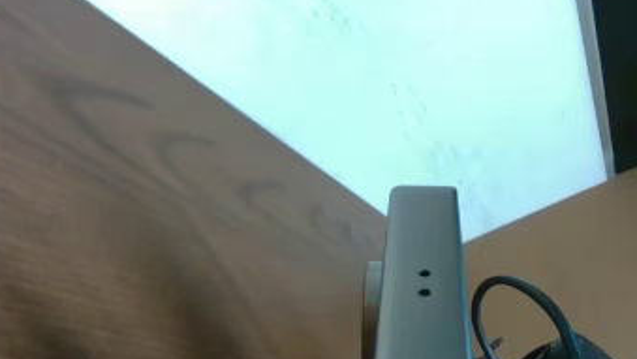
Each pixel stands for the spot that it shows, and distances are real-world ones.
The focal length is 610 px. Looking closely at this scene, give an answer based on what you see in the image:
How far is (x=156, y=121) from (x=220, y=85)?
11.5cm

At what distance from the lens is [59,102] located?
0.427 m

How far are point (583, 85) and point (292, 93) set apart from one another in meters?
0.385

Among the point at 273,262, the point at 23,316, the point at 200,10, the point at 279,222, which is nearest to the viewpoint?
the point at 23,316

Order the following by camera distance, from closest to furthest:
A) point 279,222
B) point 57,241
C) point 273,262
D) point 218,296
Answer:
point 57,241 < point 218,296 < point 273,262 < point 279,222

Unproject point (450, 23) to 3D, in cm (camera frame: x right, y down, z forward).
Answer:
(13.1, -15.3, 60.5)

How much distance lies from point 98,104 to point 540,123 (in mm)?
578

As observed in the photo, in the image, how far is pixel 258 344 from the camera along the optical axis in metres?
0.494

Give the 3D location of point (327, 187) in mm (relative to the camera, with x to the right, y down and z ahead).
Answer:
(15, 11, 803)

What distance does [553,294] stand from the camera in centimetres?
101.2

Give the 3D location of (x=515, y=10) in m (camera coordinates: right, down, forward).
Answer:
(0.199, -0.171, 0.608)

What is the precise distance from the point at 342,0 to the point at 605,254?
69.8 centimetres

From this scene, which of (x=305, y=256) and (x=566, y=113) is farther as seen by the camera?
(x=566, y=113)

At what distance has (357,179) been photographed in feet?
2.764

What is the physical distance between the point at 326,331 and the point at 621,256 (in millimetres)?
622

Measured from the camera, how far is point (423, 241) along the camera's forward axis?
10.6 centimetres

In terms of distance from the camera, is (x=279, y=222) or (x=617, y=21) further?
(x=617, y=21)

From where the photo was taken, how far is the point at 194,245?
18.95 inches

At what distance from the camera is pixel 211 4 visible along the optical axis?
0.528 metres

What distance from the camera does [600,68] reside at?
739 mm

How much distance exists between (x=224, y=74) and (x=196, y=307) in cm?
24.3

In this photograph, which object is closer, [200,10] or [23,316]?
[23,316]

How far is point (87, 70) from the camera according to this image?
469 mm
